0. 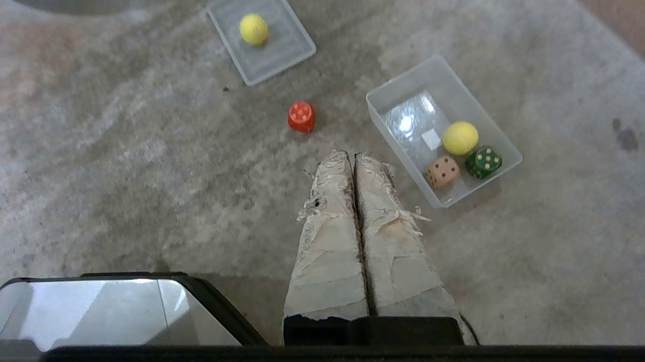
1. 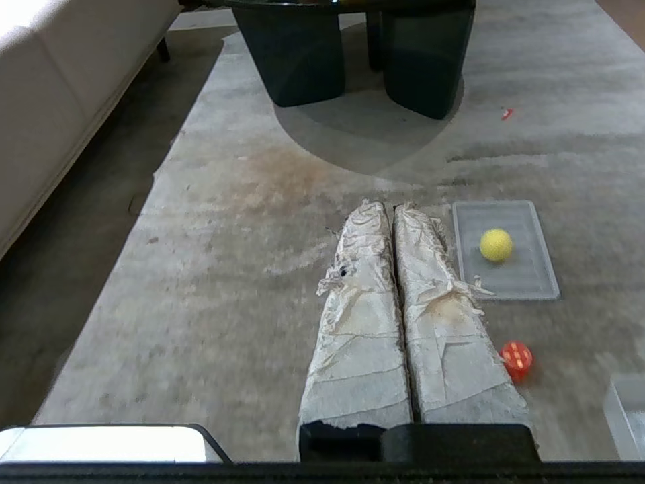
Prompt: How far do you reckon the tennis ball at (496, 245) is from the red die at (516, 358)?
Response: Going straight from the tennis ball at (496, 245) to the red die at (516, 358) covers 0.241 metres.

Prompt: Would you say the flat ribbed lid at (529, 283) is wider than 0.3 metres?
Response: No.

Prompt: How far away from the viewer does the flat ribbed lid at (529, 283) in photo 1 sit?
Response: Measured from the camera, the flat ribbed lid at (529, 283) in photo 1 is 0.858 metres away.

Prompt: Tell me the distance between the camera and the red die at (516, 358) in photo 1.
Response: The range from the camera to the red die at (516, 358) in photo 1 is 0.706 metres.

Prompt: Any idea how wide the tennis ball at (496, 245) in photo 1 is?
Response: Edge to edge, the tennis ball at (496, 245) in photo 1 spans 0.065 metres.

